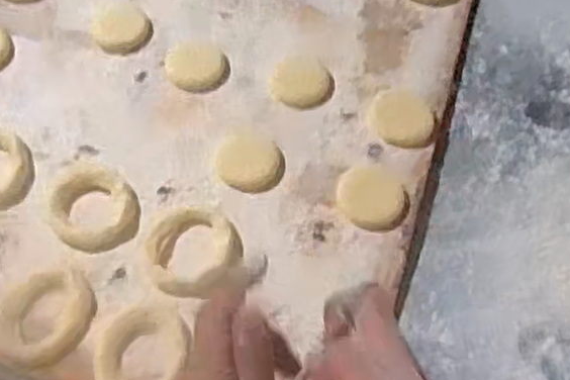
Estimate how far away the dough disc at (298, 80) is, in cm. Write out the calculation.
Edge pixels: (270, 83), (334, 83)
True size ~ 5.0 cm
Apparent size = 334 - 270 = 64 px
Focal length ~ 700 px
Distance from the camera = focal length * true size / apparent size = 700 * 5.0 / 64 = 54.7 cm
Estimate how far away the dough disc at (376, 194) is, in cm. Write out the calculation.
Edge pixels: (335, 198), (408, 198)
True size ~ 5.1 cm
Apparent size = 408 - 335 = 73 px
Distance from the camera = focal length * true size / apparent size = 700 * 5.1 / 73 = 48.9 cm
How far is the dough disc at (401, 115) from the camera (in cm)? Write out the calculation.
Edge pixels: (368, 118), (436, 118)
True size ~ 5.1 cm
Apparent size = 436 - 368 = 68 px
Distance from the camera = focal length * true size / apparent size = 700 * 5.1 / 68 = 52.5 cm
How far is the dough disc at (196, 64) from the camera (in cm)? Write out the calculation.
Edge pixels: (164, 66), (229, 66)
True size ~ 5.2 cm
Apparent size = 229 - 164 = 65 px
Distance from the camera = focal length * true size / apparent size = 700 * 5.2 / 65 = 56.0 cm
